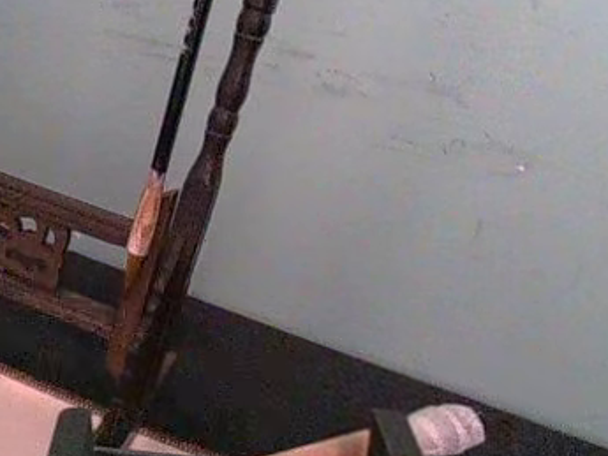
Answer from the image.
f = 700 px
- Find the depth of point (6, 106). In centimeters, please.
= 46.3
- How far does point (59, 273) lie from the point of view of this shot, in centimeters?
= 31.1
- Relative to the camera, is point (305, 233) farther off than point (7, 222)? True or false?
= true
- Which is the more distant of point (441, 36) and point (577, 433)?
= point (577, 433)
